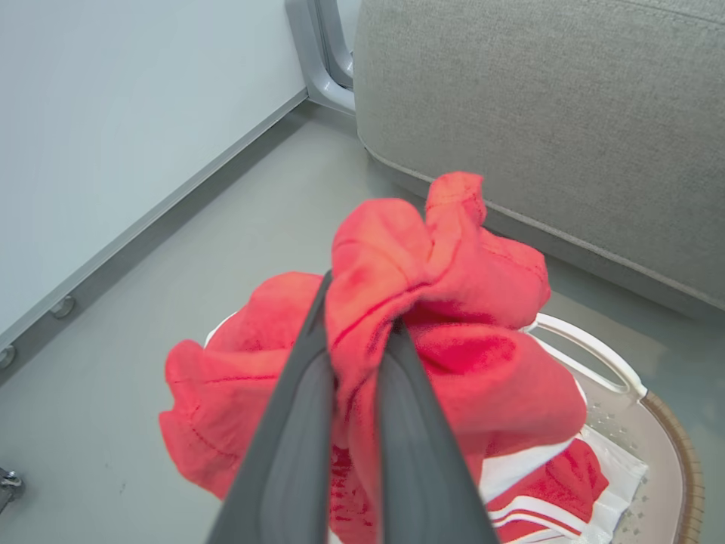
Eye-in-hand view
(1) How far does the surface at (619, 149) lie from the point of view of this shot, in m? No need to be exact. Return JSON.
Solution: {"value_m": 0.30}
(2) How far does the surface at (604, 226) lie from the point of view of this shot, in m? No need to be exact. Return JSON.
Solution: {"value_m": 0.36}
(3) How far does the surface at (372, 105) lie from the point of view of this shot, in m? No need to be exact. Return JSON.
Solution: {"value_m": 0.43}
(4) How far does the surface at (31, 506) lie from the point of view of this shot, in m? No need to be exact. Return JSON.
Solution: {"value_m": 0.41}
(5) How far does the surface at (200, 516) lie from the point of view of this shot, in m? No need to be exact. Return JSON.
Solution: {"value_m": 0.39}
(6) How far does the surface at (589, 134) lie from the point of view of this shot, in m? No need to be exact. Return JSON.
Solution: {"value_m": 0.31}
